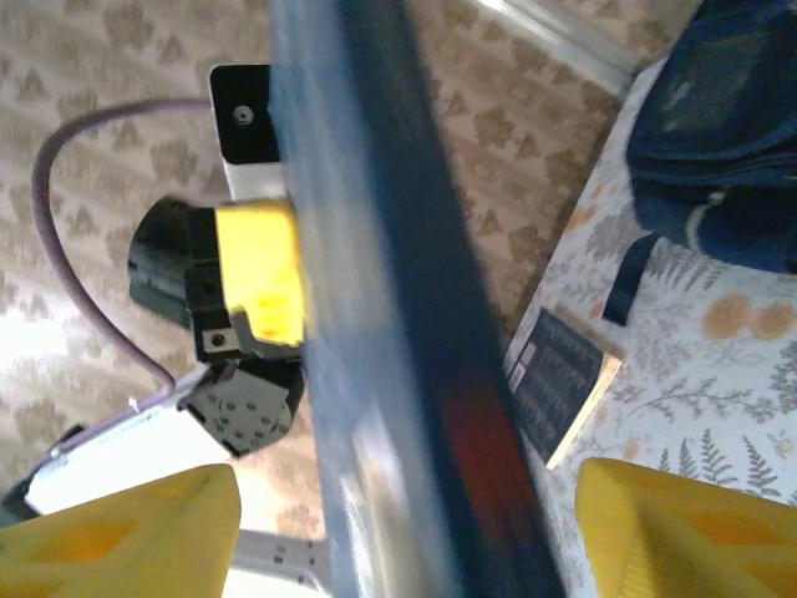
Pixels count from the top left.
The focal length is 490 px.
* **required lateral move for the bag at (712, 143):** Right
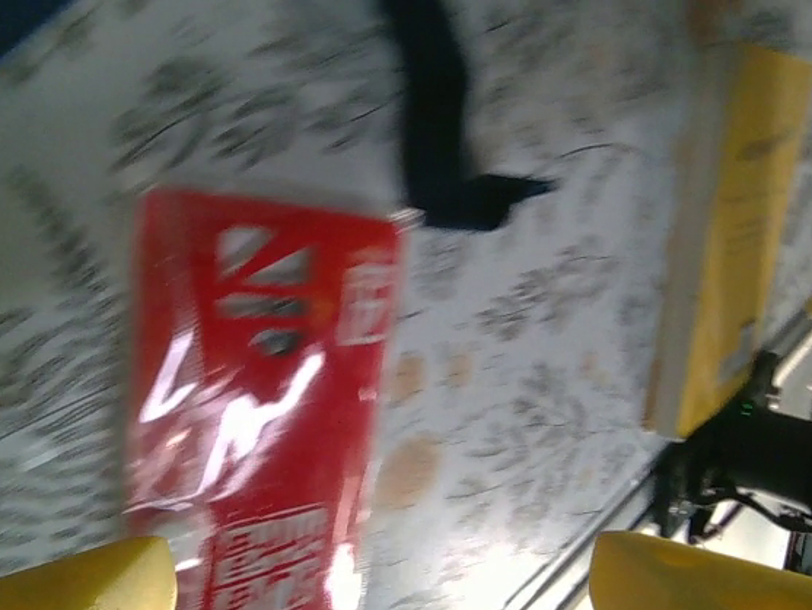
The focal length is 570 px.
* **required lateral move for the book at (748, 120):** Right
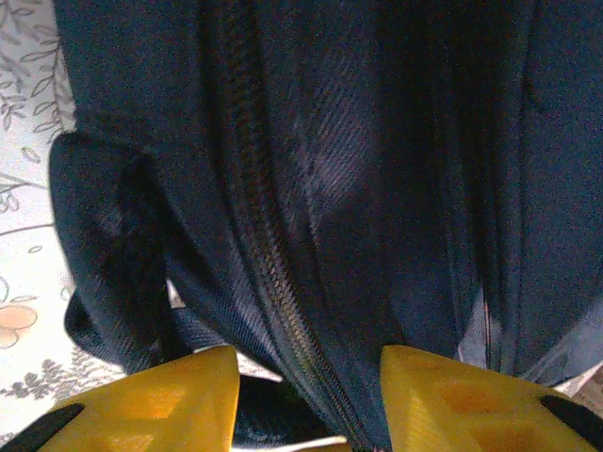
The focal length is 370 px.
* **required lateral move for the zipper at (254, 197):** Left
